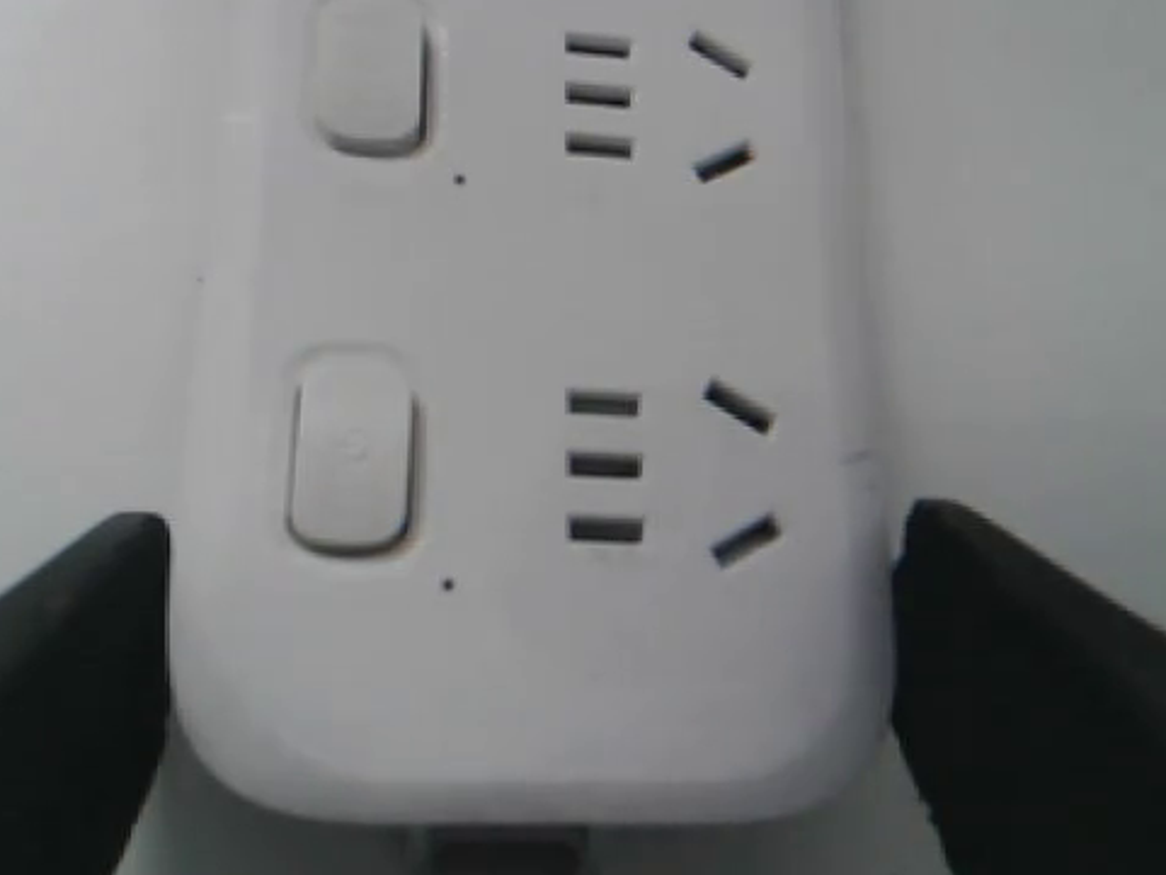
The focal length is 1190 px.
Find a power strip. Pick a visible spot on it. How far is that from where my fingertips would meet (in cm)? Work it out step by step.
Where the fingertips would meet: pixel (538, 641), depth ≈ 12.0 cm
Power strip: pixel (529, 529), depth ≈ 11.6 cm
Ahead = object depth − fingertip depth = 11.6 − 12.0 = -0.4 cm
Right of the fingertips ≈ -0.1 cm
Down from the fingertips ≈ -1.2 cm
Total distance = √(ahead² + right² + down²) = √((-0.4)² + (-0.1)² + (-1.2)²) = 1.3 cm
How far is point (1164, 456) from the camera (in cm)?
16.3
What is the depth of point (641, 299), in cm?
12.6
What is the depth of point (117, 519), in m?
0.12
